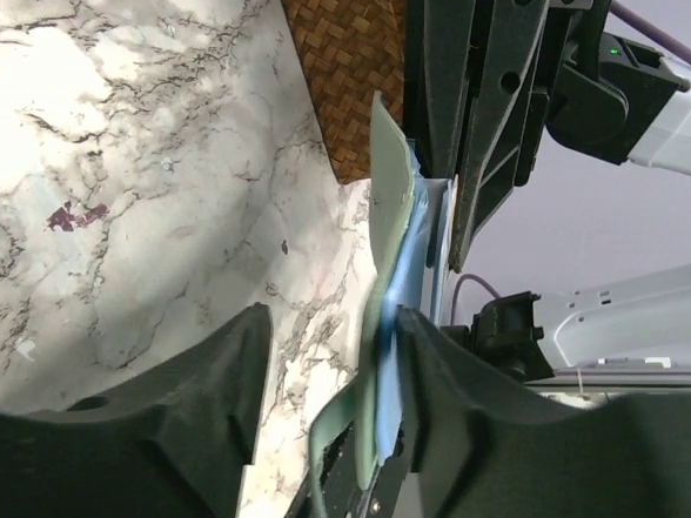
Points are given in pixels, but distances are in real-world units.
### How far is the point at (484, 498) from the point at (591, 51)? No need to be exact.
Approx. 27 cm.

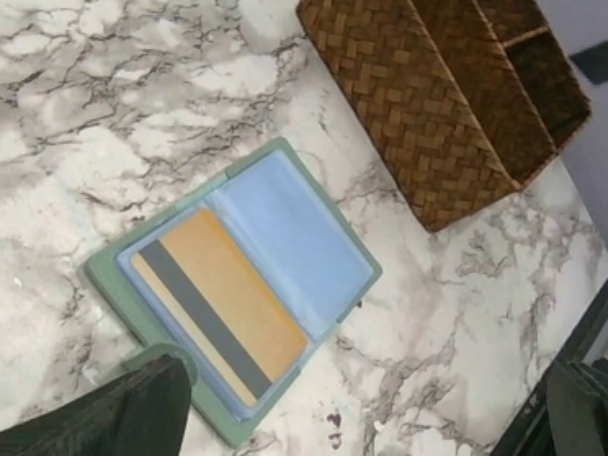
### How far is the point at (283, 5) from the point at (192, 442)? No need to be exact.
Approx. 31 cm.

